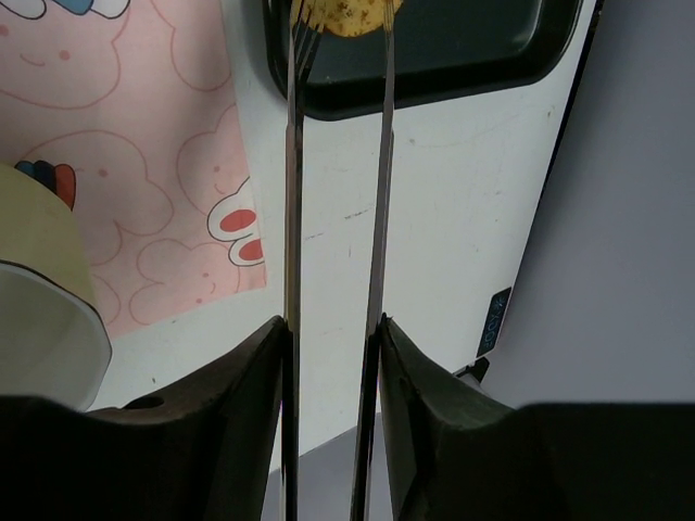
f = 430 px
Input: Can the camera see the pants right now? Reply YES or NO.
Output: NO
Input: Locate the pale yellow cup with one point. It may not be in the frame, in which case answer "NOT_FOUND".
Output: (37,315)
